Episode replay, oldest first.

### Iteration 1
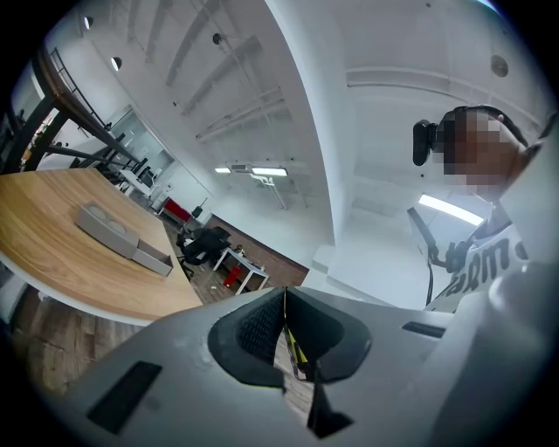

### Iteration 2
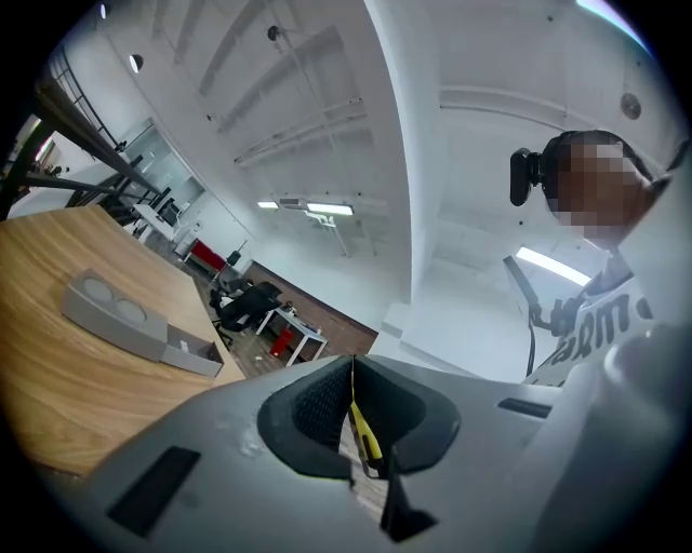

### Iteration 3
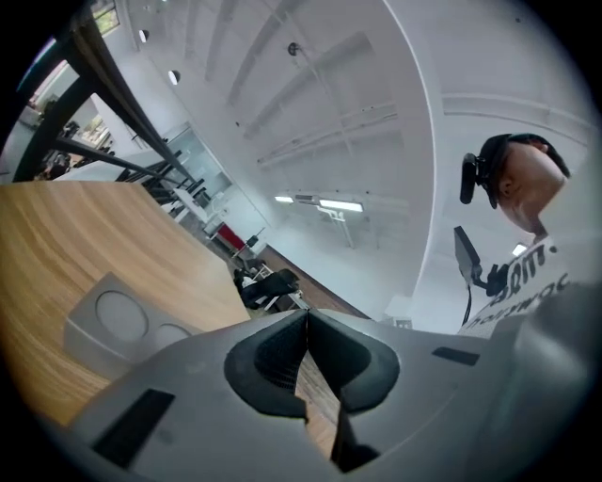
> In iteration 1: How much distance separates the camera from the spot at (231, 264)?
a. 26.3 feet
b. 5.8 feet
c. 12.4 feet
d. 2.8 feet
c
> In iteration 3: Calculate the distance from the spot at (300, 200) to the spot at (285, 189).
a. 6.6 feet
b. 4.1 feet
a
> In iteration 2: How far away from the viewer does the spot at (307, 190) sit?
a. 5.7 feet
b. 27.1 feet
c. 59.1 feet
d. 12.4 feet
d
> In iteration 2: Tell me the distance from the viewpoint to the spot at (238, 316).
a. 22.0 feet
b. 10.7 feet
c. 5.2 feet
c
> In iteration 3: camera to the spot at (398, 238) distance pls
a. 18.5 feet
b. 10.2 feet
b
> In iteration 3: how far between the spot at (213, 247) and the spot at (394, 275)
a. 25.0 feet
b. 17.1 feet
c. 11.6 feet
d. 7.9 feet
b
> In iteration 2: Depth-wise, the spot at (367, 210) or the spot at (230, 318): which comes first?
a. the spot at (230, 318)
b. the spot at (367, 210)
a
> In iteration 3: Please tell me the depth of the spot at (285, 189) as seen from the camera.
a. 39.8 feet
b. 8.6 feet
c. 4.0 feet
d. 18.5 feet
d
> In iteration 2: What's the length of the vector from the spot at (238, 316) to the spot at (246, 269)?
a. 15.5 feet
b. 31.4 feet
a
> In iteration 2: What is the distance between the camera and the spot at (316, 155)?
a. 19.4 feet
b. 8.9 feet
b
